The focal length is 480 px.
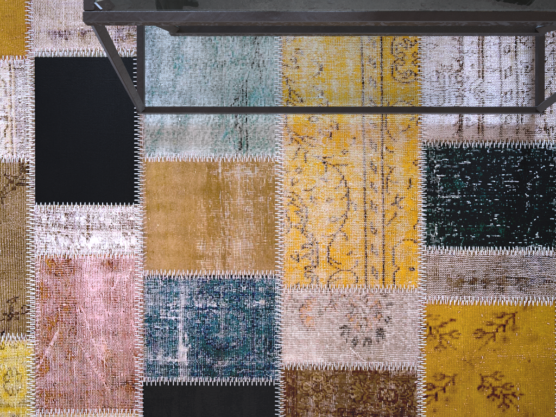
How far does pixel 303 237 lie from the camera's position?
3.34 ft

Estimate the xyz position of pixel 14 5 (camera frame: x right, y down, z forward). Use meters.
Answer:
(-0.56, -0.43, 1.02)

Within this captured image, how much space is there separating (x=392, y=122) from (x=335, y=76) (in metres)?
0.16

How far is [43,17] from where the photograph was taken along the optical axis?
1.02 metres

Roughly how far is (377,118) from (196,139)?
0.38 meters

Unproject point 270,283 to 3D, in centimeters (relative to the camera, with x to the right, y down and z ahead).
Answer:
(-2, 15, 102)

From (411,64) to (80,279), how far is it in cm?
84

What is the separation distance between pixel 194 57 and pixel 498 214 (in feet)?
2.37

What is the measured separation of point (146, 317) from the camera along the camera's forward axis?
1021 mm

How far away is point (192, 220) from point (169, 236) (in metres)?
0.06

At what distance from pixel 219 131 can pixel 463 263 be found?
1.92ft

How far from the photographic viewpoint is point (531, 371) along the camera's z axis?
1.02 m

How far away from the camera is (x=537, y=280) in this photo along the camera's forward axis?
3.35 ft

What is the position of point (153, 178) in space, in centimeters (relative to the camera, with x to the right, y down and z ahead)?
(-26, -7, 102)

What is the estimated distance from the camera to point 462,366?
102 centimetres

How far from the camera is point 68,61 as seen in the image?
1018 millimetres

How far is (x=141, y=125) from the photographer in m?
1.02

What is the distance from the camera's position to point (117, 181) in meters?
1.02
